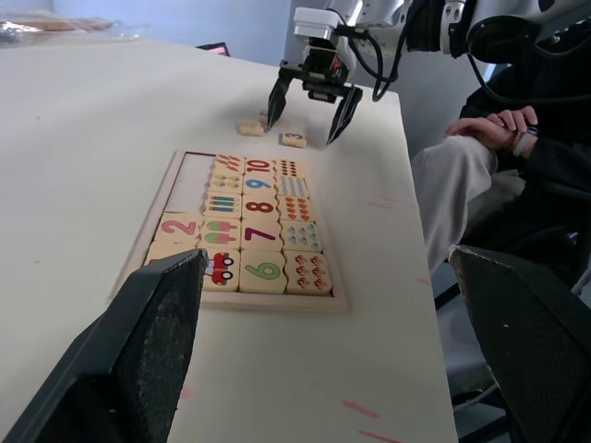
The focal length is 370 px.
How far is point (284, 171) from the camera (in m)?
0.342
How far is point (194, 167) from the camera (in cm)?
32.1
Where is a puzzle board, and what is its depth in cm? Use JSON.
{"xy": [249, 209], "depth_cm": 27.5}
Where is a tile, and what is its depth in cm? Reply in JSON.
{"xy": [261, 267], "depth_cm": 22.4}
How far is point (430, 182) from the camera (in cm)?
93.0
